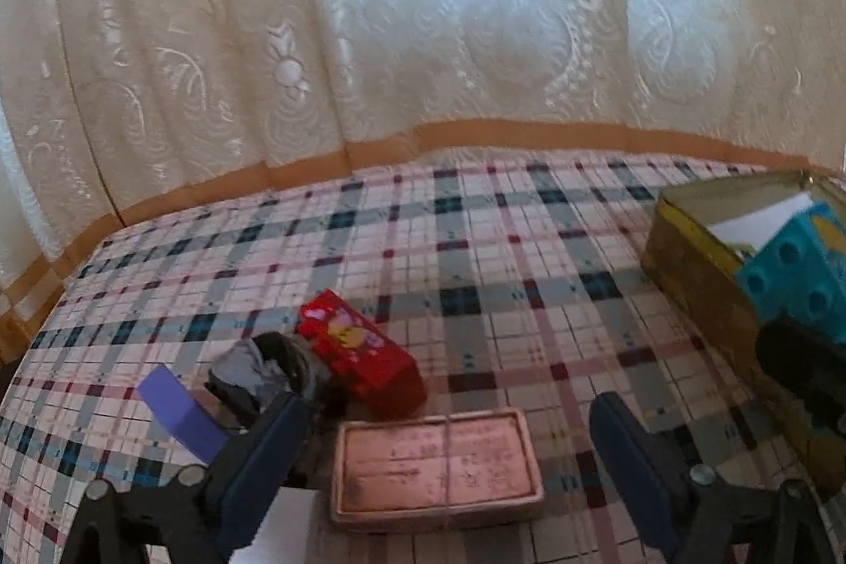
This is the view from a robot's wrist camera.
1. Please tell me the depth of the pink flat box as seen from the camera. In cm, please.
12.4
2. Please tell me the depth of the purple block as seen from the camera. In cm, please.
11.8
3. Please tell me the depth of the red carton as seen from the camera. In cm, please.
14.6
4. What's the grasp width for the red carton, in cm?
2.7
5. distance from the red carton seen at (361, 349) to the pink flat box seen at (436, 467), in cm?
5.4
